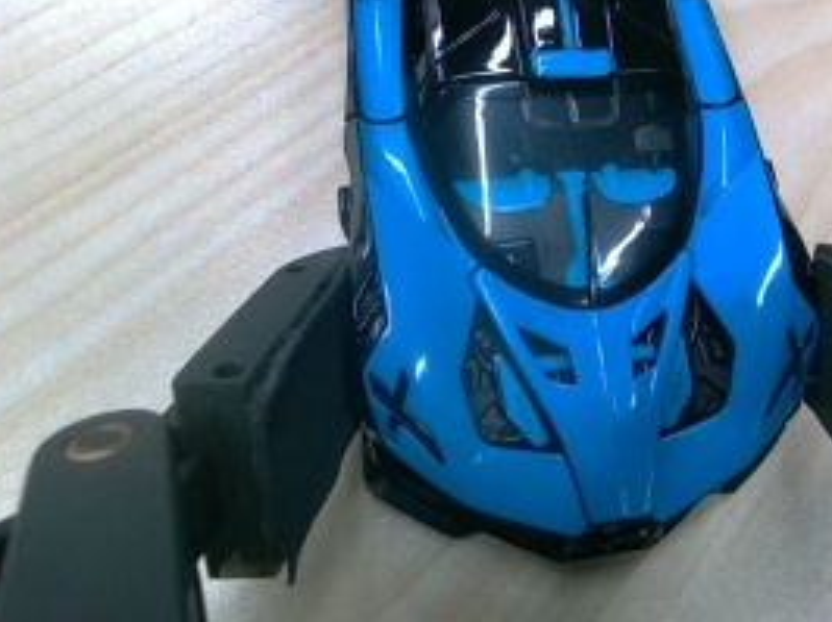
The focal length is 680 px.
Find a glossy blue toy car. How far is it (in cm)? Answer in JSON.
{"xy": [586, 320], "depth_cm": 7.8}
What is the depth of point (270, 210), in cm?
11.8
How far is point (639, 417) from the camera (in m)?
0.076
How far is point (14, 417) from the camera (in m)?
0.101
